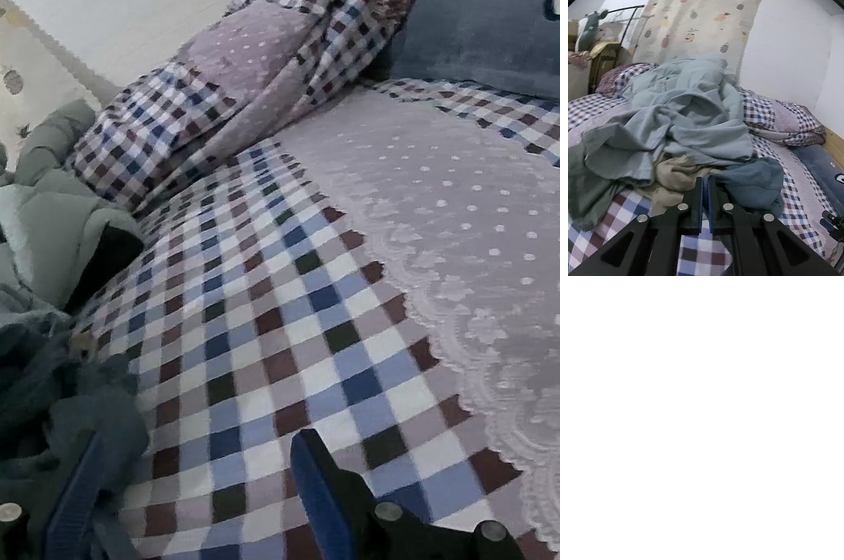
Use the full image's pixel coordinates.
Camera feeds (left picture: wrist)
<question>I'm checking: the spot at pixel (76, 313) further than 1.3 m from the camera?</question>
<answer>no</answer>
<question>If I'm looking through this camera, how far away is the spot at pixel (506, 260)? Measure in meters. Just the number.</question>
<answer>0.251</answer>
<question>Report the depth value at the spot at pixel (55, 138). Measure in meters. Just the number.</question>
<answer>0.699</answer>
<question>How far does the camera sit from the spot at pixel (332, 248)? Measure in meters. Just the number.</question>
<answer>0.349</answer>
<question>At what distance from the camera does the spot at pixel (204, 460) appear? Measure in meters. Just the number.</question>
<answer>0.234</answer>
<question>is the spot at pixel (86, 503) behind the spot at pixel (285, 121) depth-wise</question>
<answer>no</answer>
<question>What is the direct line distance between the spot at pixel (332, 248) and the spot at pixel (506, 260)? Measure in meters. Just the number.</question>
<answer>0.158</answer>
